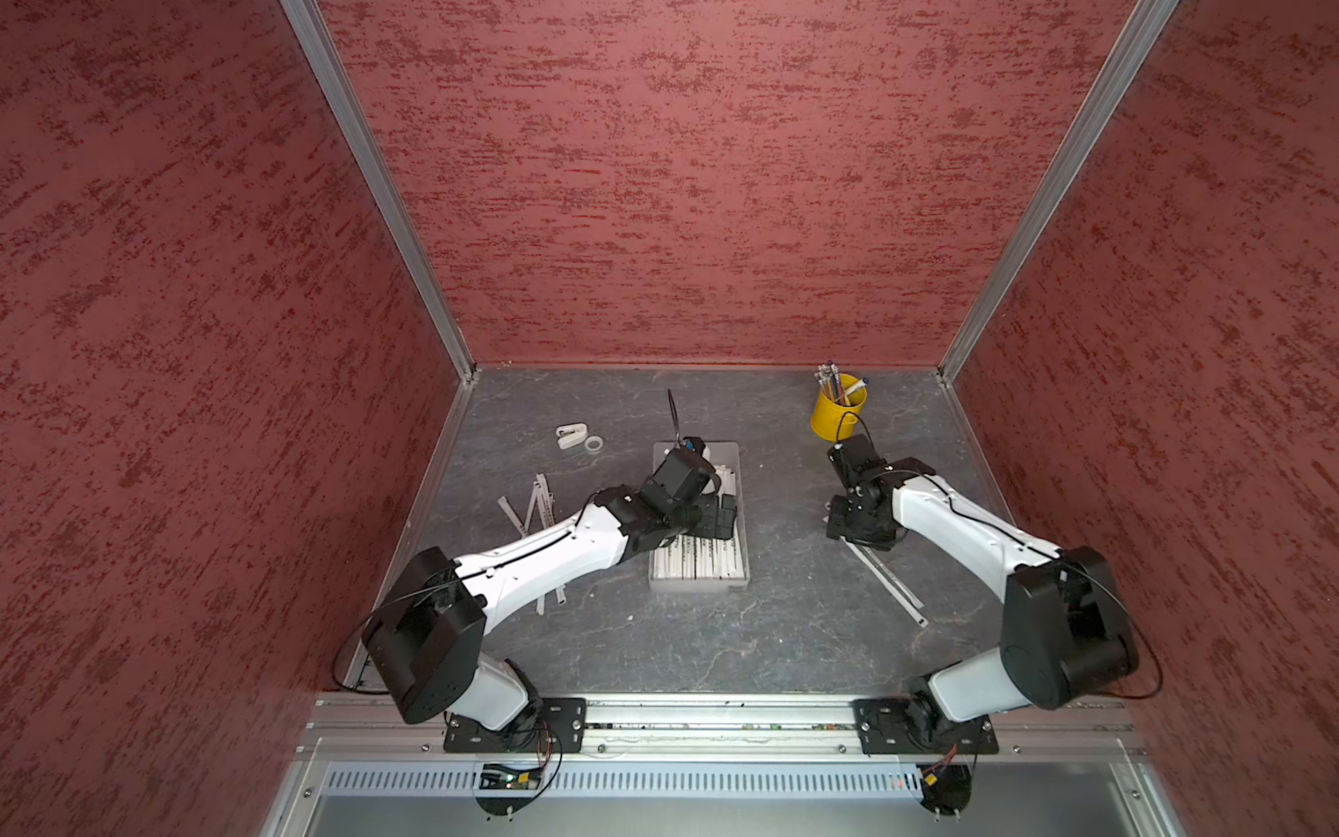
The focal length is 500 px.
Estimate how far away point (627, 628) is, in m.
0.85
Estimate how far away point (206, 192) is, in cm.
59.1
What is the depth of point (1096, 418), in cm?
82.6
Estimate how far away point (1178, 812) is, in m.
0.69
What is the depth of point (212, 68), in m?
0.59
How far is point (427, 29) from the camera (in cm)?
73.8
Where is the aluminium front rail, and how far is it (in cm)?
(1084, 725), 77.5 cm
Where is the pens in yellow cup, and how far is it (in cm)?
(826, 375), 97.7 cm
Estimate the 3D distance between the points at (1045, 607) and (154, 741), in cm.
90.1
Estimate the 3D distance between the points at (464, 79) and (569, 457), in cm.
68.1
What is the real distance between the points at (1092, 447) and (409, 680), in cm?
101.4
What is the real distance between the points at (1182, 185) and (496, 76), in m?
1.00
